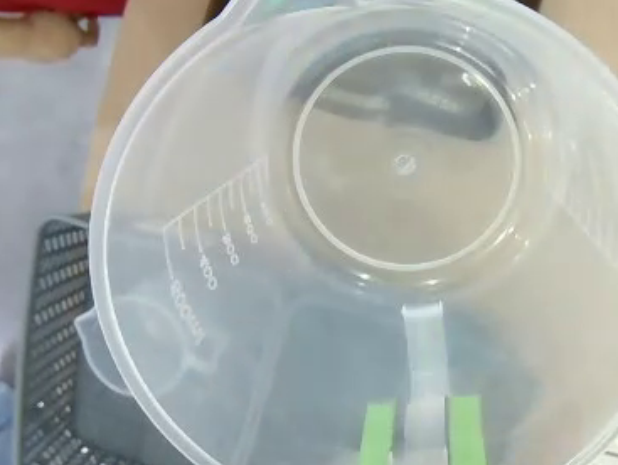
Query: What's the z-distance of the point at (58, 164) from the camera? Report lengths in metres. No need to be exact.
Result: 1.6
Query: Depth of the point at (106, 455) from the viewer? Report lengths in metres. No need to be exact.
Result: 0.6
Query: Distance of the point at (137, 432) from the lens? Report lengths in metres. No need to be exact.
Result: 0.6
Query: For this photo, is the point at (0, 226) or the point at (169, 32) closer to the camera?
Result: point at (169, 32)
